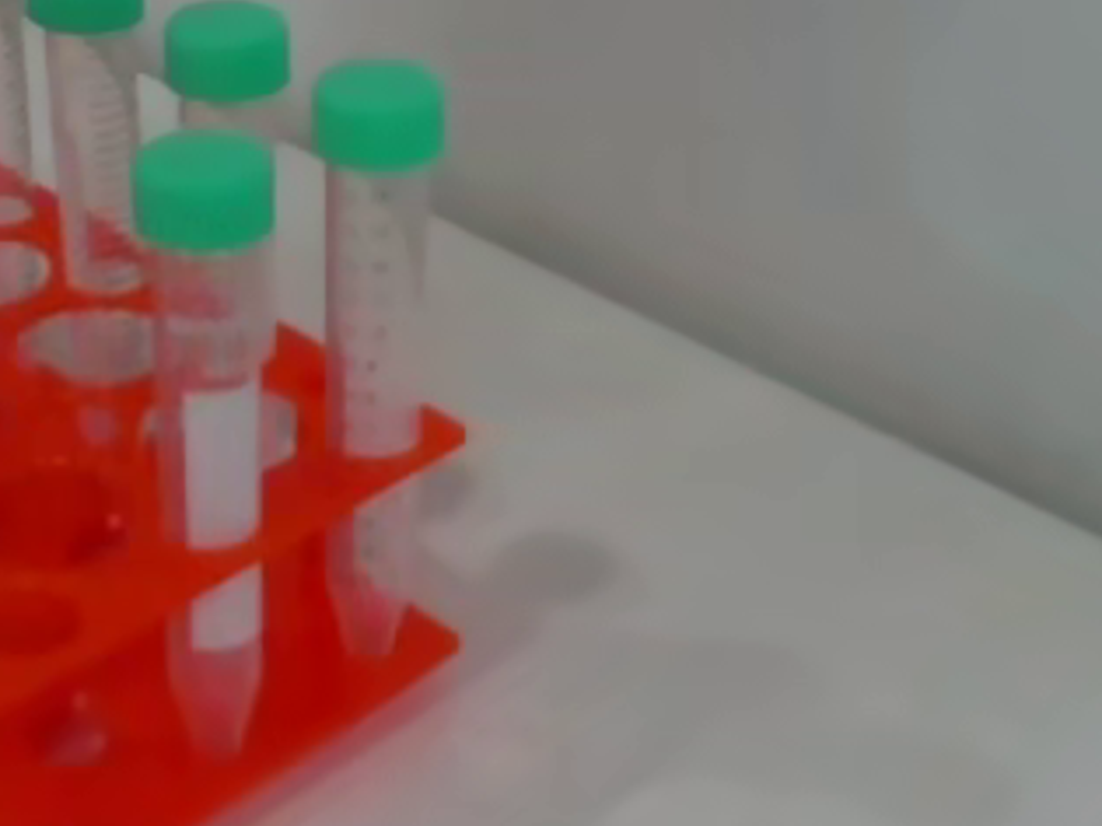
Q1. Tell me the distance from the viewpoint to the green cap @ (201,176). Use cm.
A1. Roughly 29.7 centimeters

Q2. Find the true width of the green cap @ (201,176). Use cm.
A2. Roughly 2.0 centimeters

